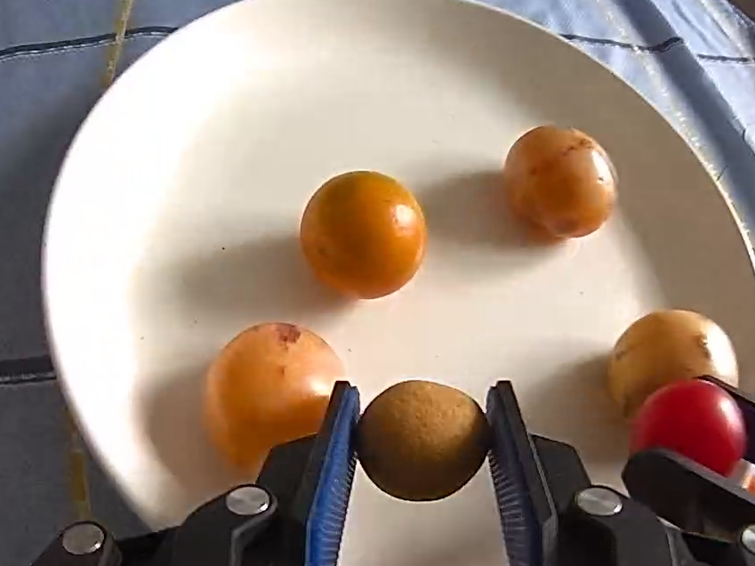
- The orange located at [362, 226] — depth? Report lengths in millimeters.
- The depth is 151 mm.
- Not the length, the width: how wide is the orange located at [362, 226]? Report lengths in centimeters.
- About 3.7 cm.
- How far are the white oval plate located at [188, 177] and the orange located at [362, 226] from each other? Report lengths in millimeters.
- Straight line: 71 mm.
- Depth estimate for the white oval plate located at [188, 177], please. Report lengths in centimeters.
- Roughly 17.5 cm.
